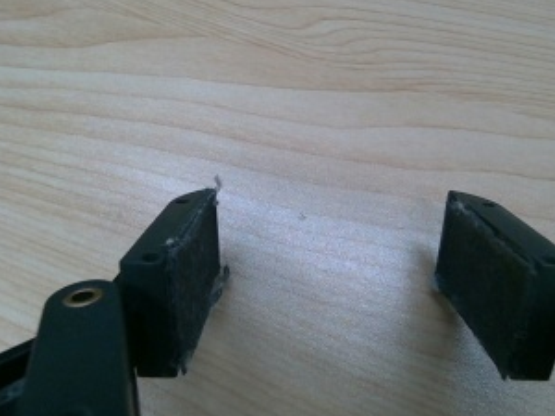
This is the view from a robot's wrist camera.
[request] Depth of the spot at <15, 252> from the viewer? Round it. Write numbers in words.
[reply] eleven centimetres
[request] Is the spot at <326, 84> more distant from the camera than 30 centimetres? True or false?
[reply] false
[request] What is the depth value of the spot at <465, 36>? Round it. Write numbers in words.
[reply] fifteen centimetres
